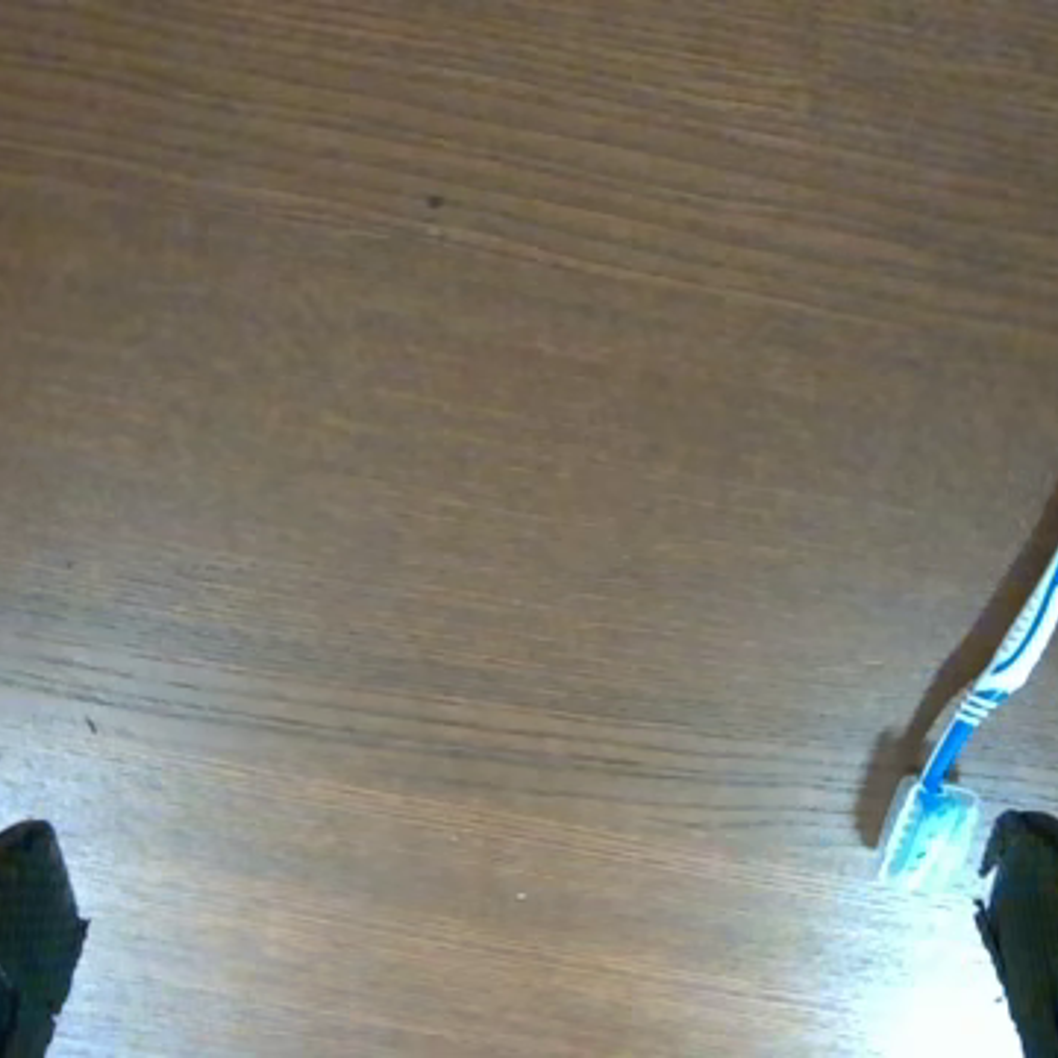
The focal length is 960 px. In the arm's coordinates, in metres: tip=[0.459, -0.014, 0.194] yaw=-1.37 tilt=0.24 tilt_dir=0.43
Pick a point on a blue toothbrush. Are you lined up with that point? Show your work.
Blue toothbrush: pixel (933, 818)
Going straight down, the gripper lands at: (576, 497)
Gap right in the picture ≈ 0.114 m
Gap up in the picture ≈ -0.099 m
Picture right, in the arm's axes = (cos(yaw), sin(yaw)) = (cos(-1.37), sin(-1.37)) = (0.199, -0.980)
Picture up, in the arm's axes = (-sin(yaw), cos(yaw)) = (0.980, 0.199)
Move = gap right × picture right + gap up × picture up = 0.114 × (0.199, -0.980) + (-0.099) × (0.980, 0.199) = (-0.074, -0.131) m
Goal = tip + move = (0.459, -0.014) + (-0.074, -0.131) = (0.385, -0.145) m
Distance to move = √((-0.074)² + (-0.131)²) = 0.150 m
Lined up (within 0.02 m)? 0.150 ≥ 0.02, so no
